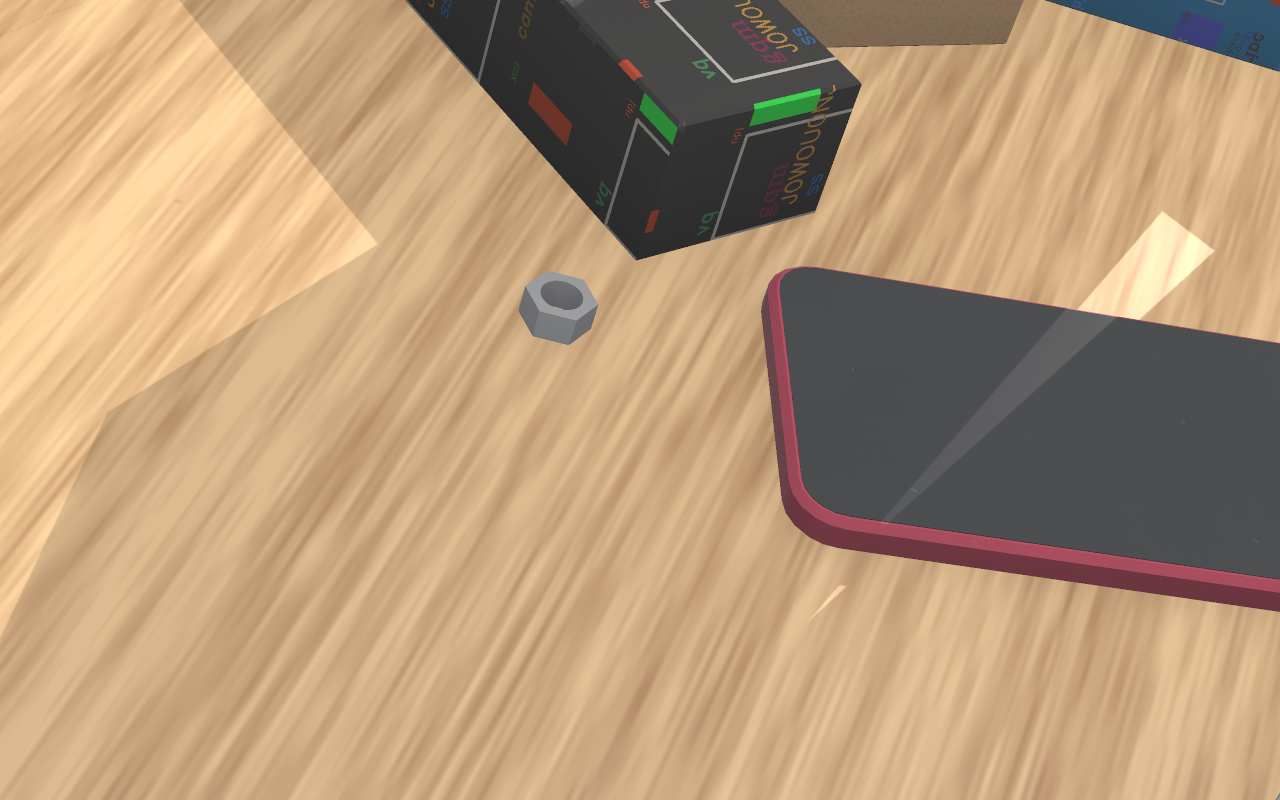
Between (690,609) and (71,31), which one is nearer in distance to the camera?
(690,609)

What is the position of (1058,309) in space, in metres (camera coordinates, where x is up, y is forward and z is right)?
(0.019, 0.587, 0.087)

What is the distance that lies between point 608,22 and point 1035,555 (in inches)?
5.49

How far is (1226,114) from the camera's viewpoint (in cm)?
67.3

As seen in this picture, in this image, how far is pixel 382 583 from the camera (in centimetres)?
49.6

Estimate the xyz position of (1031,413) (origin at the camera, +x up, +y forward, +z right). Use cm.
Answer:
(-0.3, 56.0, 7.8)

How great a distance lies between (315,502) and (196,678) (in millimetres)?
48

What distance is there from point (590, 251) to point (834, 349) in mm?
55

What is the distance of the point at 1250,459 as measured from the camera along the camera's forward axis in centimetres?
56.6

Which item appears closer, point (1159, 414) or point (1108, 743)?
point (1108, 743)

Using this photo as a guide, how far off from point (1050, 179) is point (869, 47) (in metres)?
0.06

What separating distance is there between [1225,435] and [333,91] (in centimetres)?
19.8

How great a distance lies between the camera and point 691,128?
55.7 centimetres

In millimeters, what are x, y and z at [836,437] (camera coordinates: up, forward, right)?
(-7, 541, 38)

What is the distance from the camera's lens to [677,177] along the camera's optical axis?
56.6 cm

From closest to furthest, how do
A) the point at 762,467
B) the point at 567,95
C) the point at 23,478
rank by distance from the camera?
the point at 23,478
the point at 762,467
the point at 567,95

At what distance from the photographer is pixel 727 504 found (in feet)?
1.75

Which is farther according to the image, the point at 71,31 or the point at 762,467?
the point at 71,31

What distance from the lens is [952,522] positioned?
531 millimetres

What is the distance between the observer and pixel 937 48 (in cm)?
66.4

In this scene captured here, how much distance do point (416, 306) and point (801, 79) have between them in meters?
0.09

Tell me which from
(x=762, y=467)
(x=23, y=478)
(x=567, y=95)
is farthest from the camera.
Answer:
(x=567, y=95)

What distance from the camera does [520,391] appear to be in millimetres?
541
